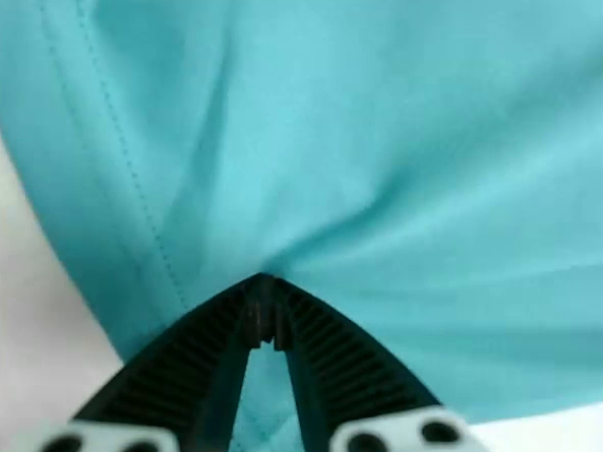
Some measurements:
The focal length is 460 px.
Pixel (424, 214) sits 121 millimeters from the camera.
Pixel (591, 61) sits 112 millimeters from the camera.
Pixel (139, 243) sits 120 millimeters from the camera.
